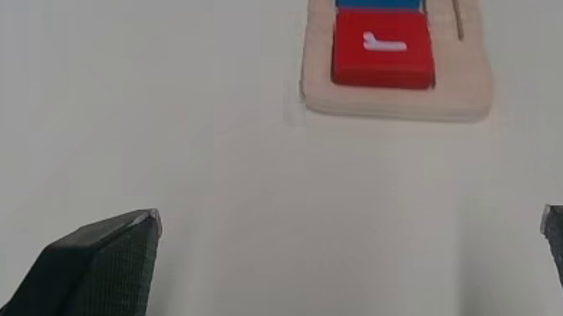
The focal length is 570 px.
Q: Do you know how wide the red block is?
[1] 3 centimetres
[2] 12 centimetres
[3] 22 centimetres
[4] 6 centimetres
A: [1]
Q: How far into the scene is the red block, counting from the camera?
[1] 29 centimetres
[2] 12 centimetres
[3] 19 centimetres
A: [3]
